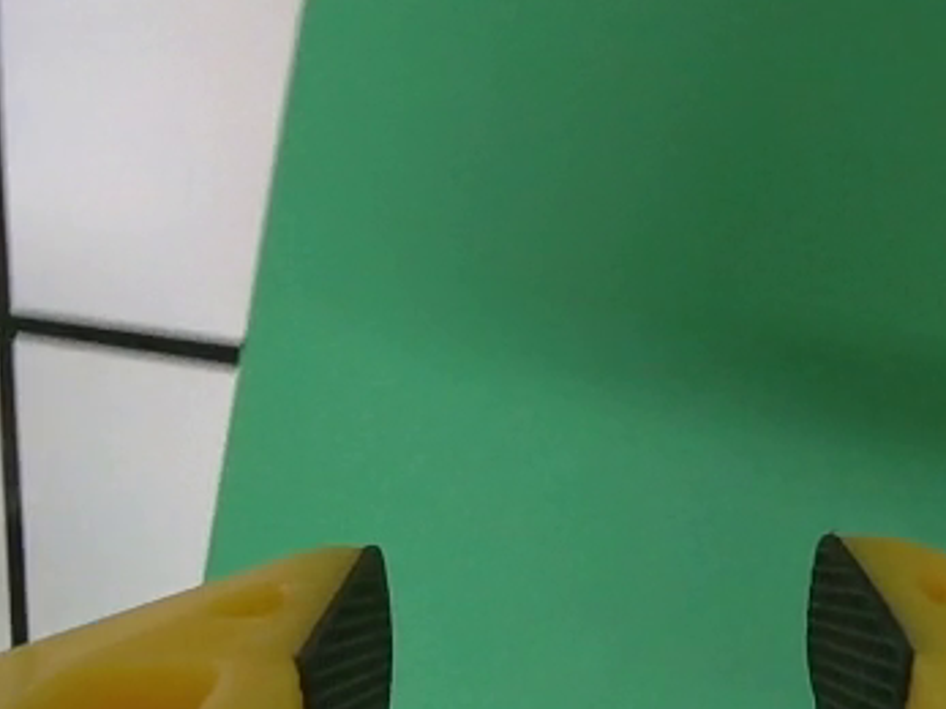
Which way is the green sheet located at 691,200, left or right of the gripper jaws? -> right
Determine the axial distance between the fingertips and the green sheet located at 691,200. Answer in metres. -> around 0.040 metres
